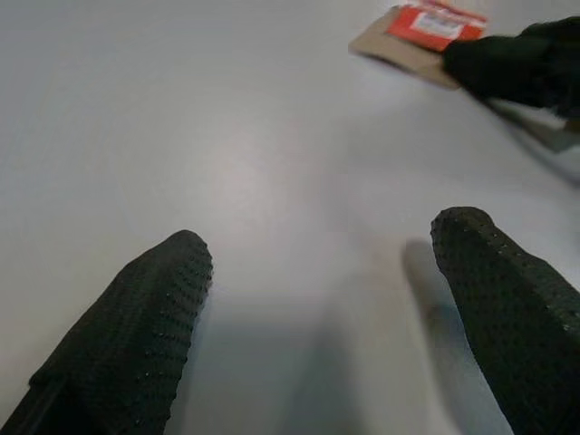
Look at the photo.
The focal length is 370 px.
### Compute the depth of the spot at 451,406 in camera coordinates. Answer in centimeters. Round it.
The camera is 9 centimetres from the spot at 451,406.

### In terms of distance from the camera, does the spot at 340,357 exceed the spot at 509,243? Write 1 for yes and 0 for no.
1

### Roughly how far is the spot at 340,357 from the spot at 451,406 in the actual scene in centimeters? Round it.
Looks like 3 centimetres.

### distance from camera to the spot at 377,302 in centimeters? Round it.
11 centimetres, roughly.

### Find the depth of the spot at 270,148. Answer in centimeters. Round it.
14 centimetres or so.

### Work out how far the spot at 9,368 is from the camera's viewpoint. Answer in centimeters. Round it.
The camera is 9 centimetres from the spot at 9,368.

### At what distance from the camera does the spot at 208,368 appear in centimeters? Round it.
Estimated at 9 centimetres.

